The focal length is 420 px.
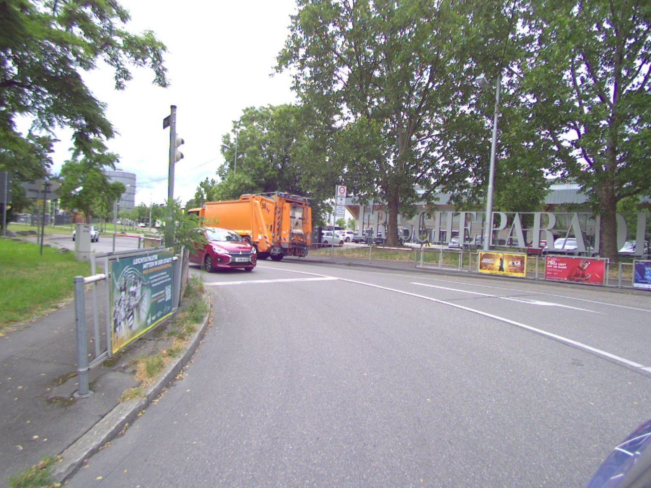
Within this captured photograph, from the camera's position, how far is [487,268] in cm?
1815

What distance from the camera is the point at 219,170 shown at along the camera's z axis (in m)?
39.9

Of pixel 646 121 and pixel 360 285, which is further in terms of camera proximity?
pixel 646 121

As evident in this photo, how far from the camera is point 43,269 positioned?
30.9 ft

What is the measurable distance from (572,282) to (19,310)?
17.0m

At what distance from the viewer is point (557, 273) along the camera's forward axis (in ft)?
54.3

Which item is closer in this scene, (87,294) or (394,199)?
(87,294)

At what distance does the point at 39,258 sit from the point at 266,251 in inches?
508

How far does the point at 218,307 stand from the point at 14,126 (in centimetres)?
732

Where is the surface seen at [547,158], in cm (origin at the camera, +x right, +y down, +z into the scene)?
(1111, -414, 2202)

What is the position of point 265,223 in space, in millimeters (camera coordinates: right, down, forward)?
(-3105, -1027, 21207)

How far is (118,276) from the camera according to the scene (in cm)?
395

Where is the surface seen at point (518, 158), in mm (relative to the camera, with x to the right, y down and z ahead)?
(10350, -4449, 23441)

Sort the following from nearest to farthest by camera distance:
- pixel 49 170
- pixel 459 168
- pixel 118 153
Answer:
pixel 459 168 → pixel 49 170 → pixel 118 153

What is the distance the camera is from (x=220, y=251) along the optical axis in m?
13.3

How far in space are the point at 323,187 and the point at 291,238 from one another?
7.38 m

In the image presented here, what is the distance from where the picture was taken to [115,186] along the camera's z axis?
57.1 m

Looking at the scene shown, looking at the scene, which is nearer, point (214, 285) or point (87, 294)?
point (87, 294)

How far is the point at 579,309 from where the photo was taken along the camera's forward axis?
8872 millimetres

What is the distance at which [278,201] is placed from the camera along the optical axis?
67.6 feet

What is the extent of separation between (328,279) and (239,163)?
34.1m

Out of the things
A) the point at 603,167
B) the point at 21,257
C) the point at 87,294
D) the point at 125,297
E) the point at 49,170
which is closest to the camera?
the point at 87,294

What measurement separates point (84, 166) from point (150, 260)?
193 feet
